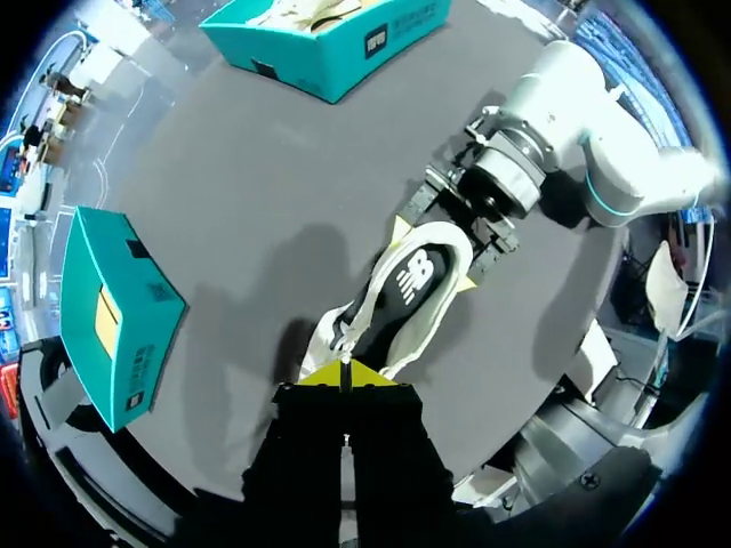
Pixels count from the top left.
(1) How far into the scene is pixel (308, 192), counting from the camera? Report lengths in centimetres. Answer in a sentence.
Solution: That's 31.4cm.
(2) dist pixel (226, 422) to pixel (308, 192)? Report lengths in centimetres. Tell me briefly.
Solution: Looks like 42.6cm.
(3) distance pixel (229, 373) and pixel (227, 359)
Report lengths in centimetres. Tell me briefly.
Solution: approx 2.7cm
(4) Pixel (267, 206) — depth? Report lengths in centimetres. Answer in a sentence.
Solution: The depth is 31.7cm.
(5) Depth estimate for pixel (229, 373), please. Report lengths in centimetres. Answer in a sentence.
Solution: The camera is 33.0cm from pixel (229, 373).
(6) Quick one: depth of pixel (300, 280)? Report lengths in centimetres. Tell me briefly.
Solution: 31.9cm.
(7) Say the depth of pixel (226, 422). Report lengths in centimetres. Tell me briefly.
Solution: About 33.6cm from the camera.
(8) What distance separates pixel (434, 155) from the camera? Report lengths in centimetres. Answer in a sentence.
Solution: It's 30.3cm away.
